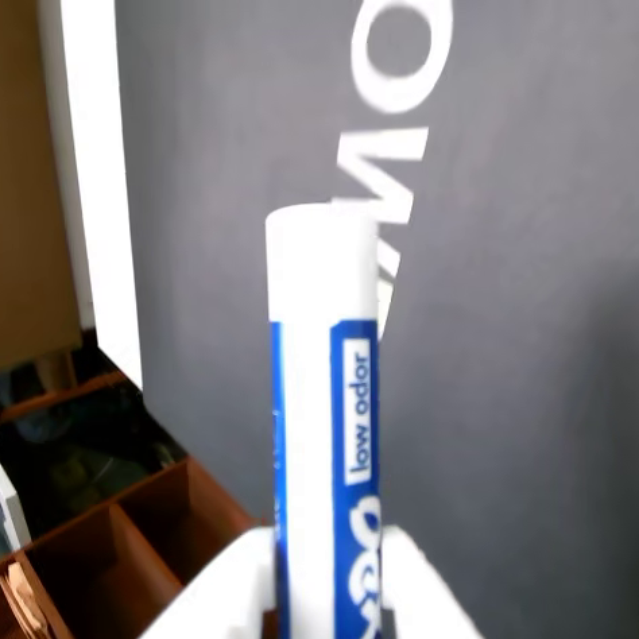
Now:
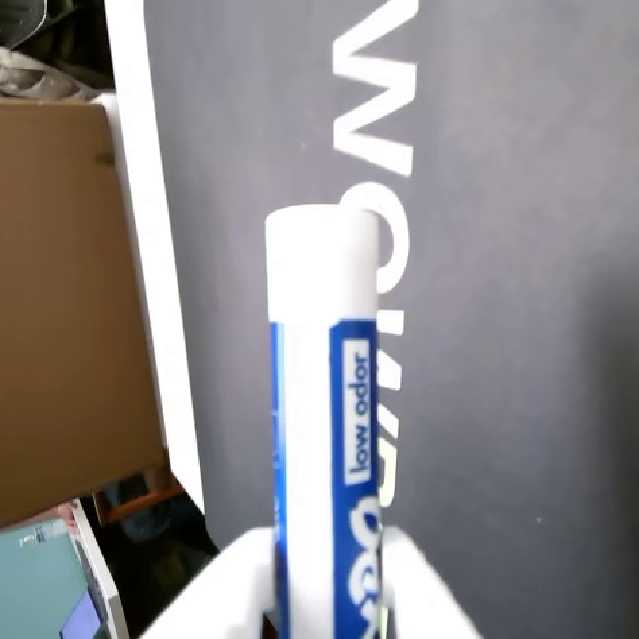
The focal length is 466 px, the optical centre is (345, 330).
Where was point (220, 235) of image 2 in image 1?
[191, 53]
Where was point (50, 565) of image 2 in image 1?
out of view
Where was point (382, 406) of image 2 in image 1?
[385, 240]
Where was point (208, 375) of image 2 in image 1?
[159, 230]
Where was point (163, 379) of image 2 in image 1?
[94, 242]
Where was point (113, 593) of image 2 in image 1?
[11, 494]
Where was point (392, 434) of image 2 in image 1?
[393, 269]
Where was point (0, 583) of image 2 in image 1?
out of view
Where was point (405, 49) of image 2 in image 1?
out of view
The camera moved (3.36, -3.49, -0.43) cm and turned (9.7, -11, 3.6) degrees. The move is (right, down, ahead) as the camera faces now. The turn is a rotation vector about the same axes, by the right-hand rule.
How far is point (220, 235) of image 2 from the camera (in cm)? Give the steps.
Same point in image 1: (191, 53)
Lens distortion: small
Without the rotation = (191, 53) rotated by (-9.7, 11, -3.6) degrees = (281, 166)
Disparity in y = 166 - 235 = -69 px
Pixels from centre = 166 - 330 = -164 px
Depth = (focal length · move down - pixels from centre · move ahead) / disparity = (466 · (-3.49) - (-164) · (-0.43)) / (-69) = (-1626.34 - 70.52) / (-69) = -1696.86 / (-69) = 24.6 cm
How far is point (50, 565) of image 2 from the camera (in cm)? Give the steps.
Same point in image 1: out of view, so can't triangulate
Estimated depth ≈ 183.7 cm
